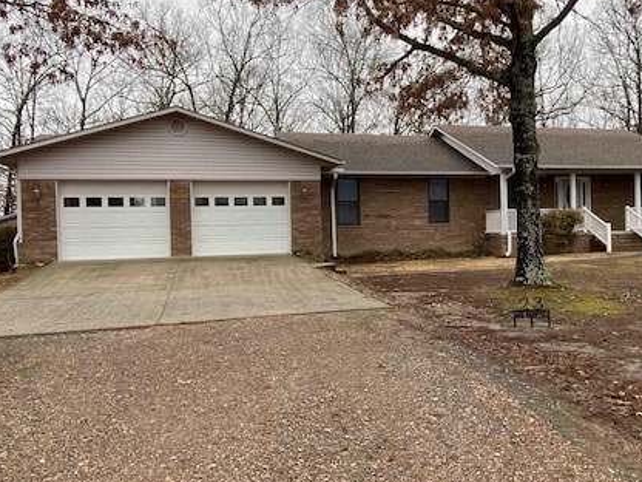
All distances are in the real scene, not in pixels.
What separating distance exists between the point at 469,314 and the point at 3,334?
5.83 meters

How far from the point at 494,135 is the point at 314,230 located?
914 centimetres

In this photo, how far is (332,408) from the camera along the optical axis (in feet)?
13.7

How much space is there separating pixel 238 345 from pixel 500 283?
6083 mm

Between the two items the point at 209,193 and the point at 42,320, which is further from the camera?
the point at 209,193

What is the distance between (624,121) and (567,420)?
3255cm

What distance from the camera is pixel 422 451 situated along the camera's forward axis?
11.2ft

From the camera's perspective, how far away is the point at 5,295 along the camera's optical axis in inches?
412

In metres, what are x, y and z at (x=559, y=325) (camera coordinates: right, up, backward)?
(2.95, -1.05, -6.73)

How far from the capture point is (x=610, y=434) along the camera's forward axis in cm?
351

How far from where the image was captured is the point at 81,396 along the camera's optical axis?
4.77 m

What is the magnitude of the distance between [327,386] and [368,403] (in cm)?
53

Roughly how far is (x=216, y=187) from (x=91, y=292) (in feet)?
18.7

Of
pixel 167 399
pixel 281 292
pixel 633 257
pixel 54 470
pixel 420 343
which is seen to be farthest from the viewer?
pixel 633 257

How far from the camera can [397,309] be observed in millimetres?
8099

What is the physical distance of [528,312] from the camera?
699cm

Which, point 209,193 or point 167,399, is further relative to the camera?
point 209,193

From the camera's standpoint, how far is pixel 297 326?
23.2 feet

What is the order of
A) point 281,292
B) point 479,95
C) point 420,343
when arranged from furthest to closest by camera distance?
1. point 479,95
2. point 281,292
3. point 420,343

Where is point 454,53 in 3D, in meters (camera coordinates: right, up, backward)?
(2.42, 3.40, -9.99)

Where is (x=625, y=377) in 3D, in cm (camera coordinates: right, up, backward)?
(261, -117, -459)

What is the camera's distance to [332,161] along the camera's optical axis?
50.0 ft

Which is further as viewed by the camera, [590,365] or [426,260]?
[426,260]
